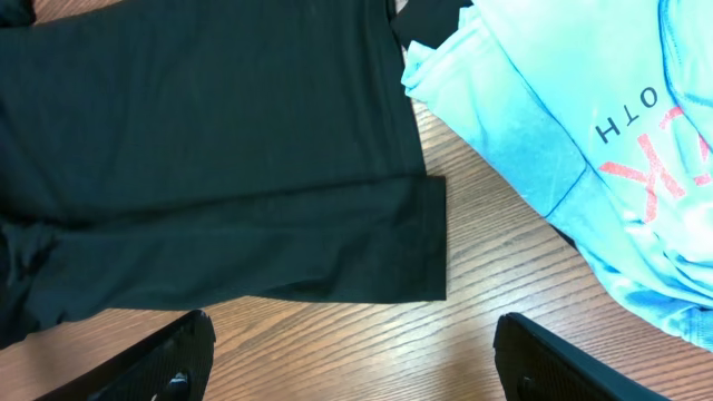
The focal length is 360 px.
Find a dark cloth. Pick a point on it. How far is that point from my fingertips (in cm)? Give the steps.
Where the fingertips would meet: at (352, 331), depth ≈ 9.5 cm
Dark cloth: at (425, 23), depth ≈ 25.4 cm
Forward = object depth - fingertip depth = 25.4 - 9.5 = 15.9 cm
Right of the fingertips ≈ 5.1 cm
Down from the fingertips ≈ -15.9 cm
Distance = sqrt(forward^2 + right^2 + down^2) = sqrt(15.9^2 + 5.1^2 + (-15.9)^2) = 23.1 cm
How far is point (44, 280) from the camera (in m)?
0.41
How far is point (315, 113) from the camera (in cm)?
31.6
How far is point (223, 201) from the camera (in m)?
0.36
